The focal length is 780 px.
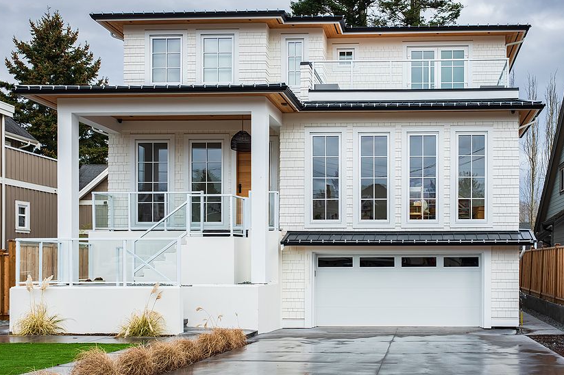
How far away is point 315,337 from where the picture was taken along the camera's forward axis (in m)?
17.6

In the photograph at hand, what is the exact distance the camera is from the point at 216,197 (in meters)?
19.6

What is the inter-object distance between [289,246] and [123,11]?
8.18 meters

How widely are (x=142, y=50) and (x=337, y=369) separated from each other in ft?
41.9

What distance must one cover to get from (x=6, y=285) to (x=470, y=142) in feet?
40.3

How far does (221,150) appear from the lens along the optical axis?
829 inches

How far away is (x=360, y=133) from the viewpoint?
20.4m

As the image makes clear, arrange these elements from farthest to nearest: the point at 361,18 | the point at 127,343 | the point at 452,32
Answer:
the point at 361,18 → the point at 452,32 → the point at 127,343

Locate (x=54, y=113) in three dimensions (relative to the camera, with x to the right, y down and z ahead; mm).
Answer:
(-12602, -4119, 43474)

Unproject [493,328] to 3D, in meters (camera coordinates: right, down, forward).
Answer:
(5.33, 3.54, 19.67)

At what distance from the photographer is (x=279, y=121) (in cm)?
2000

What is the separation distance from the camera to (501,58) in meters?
20.6

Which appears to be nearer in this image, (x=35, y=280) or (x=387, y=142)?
(x=35, y=280)

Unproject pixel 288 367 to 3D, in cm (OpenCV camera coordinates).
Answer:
(10, 287, 1246)

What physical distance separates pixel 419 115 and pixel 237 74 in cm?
519

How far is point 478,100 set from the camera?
2039 centimetres

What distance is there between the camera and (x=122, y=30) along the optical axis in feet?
74.0

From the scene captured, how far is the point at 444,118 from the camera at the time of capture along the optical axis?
20166 mm

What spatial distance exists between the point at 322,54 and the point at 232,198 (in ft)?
19.7

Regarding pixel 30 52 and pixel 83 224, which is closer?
pixel 83 224

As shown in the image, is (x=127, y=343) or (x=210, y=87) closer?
(x=127, y=343)

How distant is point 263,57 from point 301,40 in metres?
1.47

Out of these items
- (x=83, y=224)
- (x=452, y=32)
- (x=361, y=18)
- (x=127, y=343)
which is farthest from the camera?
(x=361, y=18)
